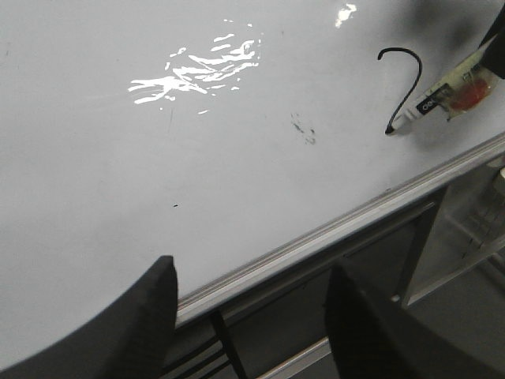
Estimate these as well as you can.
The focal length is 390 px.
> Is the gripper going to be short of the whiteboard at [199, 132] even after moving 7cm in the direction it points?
Yes
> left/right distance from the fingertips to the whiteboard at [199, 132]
Left: 3.5cm
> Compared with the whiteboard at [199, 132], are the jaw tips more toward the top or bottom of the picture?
Bottom
